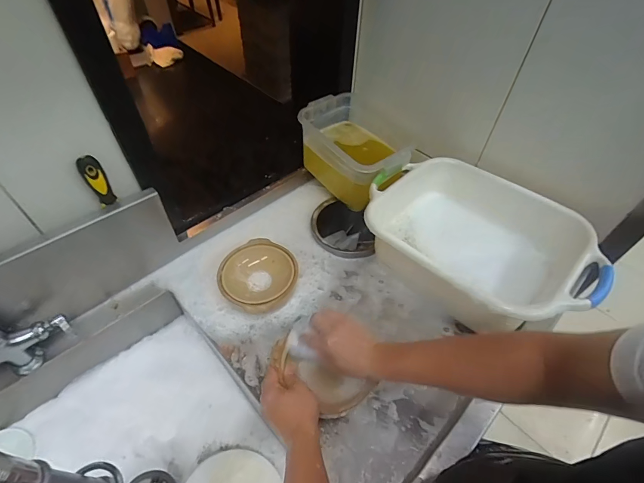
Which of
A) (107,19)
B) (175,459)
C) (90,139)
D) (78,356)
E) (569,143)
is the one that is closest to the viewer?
(90,139)

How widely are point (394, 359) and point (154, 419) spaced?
1.611 ft

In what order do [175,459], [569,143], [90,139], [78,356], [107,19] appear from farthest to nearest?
[107,19], [569,143], [78,356], [175,459], [90,139]

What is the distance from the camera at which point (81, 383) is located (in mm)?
701

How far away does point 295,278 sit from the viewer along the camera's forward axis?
69.9cm

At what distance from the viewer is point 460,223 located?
77.7 cm

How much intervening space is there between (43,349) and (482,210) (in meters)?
0.927

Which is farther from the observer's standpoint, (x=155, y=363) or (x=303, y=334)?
(x=155, y=363)

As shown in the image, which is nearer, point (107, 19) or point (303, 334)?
point (303, 334)

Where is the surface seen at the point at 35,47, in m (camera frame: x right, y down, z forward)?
(-0.373, -0.254, 0.452)

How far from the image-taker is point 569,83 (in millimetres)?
731

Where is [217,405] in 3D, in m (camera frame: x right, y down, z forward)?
(-0.206, 0.326, 0.683)

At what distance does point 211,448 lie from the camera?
0.642 metres

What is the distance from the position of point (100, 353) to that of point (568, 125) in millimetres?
1161

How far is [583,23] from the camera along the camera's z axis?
2.042ft

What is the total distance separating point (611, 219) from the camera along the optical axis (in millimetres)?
928

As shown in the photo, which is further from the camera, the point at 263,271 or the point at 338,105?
the point at 338,105

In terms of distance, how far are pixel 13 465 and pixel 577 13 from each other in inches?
36.11

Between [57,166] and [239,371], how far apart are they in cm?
45.6

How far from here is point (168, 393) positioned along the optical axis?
0.697 metres

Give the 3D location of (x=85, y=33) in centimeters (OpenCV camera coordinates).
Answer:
(-32.7, -28.8, 47.9)

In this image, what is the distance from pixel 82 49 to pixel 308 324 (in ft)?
1.753

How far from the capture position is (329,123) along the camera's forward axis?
923 millimetres
